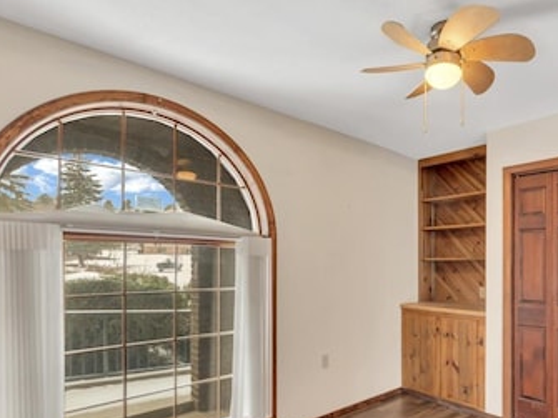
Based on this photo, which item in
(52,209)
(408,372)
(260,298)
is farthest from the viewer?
(408,372)

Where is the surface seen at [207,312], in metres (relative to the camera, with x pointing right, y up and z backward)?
(-0.48, -0.79, -3.17)

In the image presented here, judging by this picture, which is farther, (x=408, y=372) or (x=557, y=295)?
(x=408, y=372)

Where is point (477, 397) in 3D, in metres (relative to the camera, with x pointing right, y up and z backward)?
(1.84, -1.76, -3.24)

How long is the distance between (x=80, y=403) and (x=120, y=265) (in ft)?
2.82

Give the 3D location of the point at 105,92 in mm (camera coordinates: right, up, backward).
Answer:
(-954, 678, -2760)

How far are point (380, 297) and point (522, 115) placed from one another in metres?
2.19

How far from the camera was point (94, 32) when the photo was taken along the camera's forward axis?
8.26 ft

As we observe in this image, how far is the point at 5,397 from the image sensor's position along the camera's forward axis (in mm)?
2324

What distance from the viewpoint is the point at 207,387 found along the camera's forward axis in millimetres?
3156

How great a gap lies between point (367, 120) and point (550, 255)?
1.92 meters

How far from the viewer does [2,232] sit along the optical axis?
7.84ft

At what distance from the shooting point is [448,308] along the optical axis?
365 cm

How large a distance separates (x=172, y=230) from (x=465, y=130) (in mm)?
2579

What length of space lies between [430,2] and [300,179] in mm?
1944

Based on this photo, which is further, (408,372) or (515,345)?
(408,372)

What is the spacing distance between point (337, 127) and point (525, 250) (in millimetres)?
2011

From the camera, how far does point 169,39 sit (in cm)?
246

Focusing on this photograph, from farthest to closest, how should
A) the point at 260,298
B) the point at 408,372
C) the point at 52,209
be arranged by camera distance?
the point at 408,372 → the point at 260,298 → the point at 52,209

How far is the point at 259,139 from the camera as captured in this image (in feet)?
10.9

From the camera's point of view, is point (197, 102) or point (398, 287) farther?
point (398, 287)

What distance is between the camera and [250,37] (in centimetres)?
230

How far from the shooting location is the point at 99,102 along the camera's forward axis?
2748 millimetres
